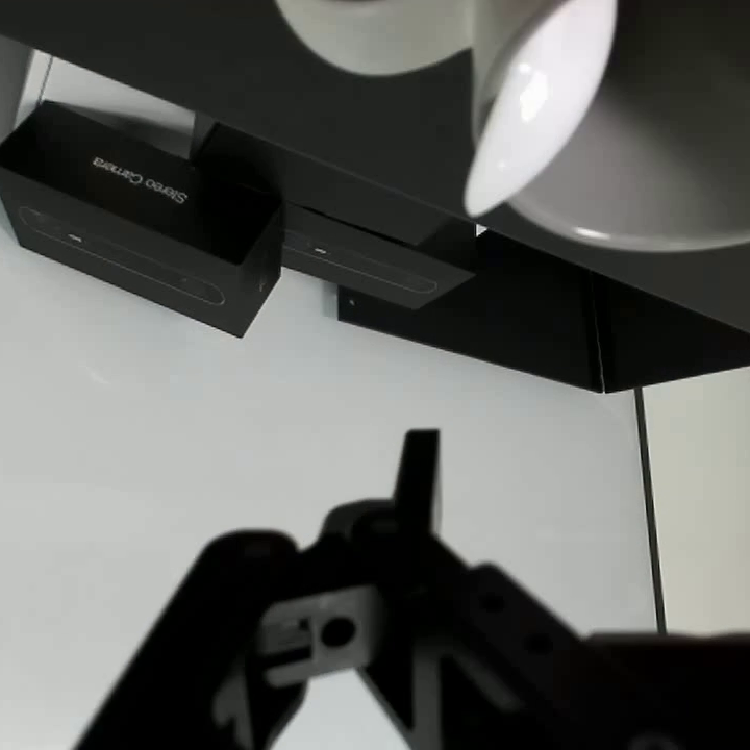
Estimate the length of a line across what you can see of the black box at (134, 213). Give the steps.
Real span: about 11.8 cm
Edges: (106, 280), (161, 151)
Span in the image = sqrt((161 - 106)^2 + (280 - 151)^2) = 140 px
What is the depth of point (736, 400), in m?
1.349
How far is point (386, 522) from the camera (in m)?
0.119
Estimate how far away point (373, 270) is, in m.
0.716
